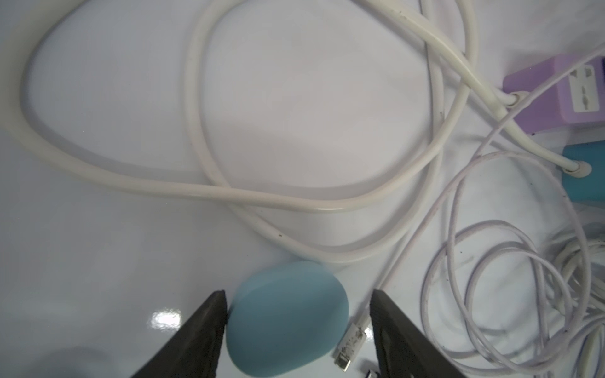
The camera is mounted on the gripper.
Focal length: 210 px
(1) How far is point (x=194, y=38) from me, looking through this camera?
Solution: about 107 millimeters
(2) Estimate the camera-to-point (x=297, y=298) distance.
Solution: about 90 millimeters
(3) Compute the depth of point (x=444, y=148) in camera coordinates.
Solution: about 149 millimeters
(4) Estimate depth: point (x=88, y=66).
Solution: about 98 millimeters
